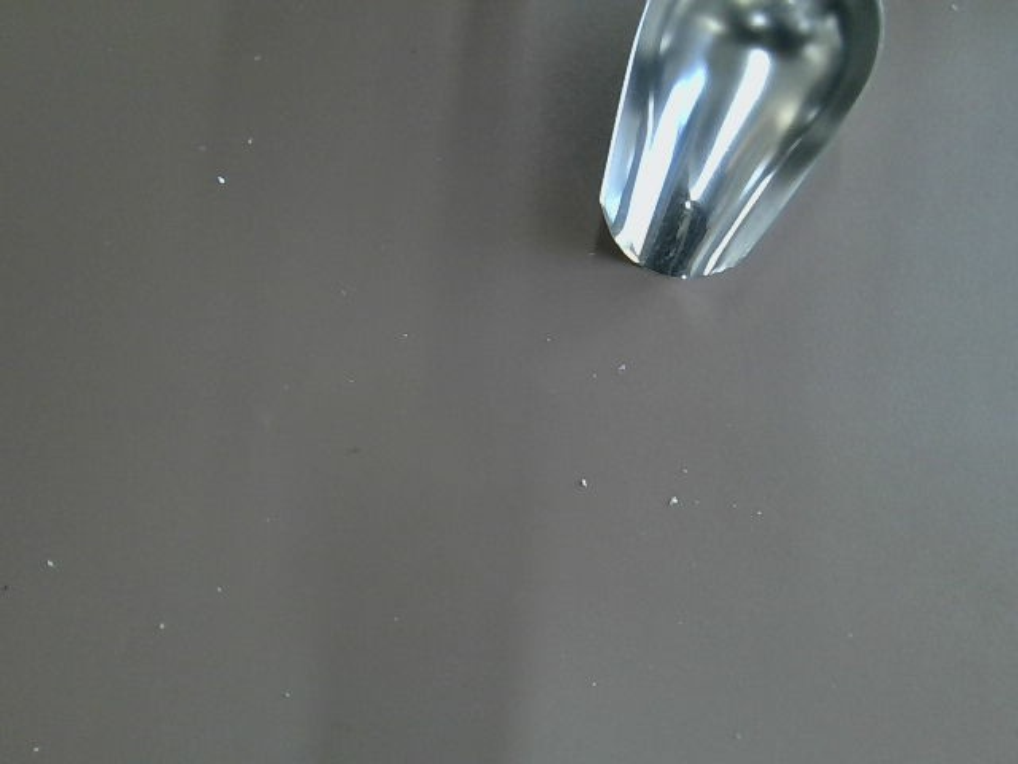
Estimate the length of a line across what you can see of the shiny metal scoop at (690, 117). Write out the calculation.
Actual size ≈ 8.9 cm
Endpoints: (618, 100), (822, 149)
Size in pixels = √((822 − 618)² + (149 − 100)²) = 210 px
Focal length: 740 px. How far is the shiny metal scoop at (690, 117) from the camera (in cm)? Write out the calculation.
Depth = focal length × actual size ÷ size in pixels = 740 × 8.9 ÷ 210 = 31.4 cm
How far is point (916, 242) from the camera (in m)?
0.327
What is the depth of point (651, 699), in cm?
31.8
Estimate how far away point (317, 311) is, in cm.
34.6
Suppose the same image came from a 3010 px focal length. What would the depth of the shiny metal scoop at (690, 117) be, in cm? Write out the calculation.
Depth = focal length × actual size ÷ size in pixels = 3010 × 8.9 ÷ 210 = 127.6 cm
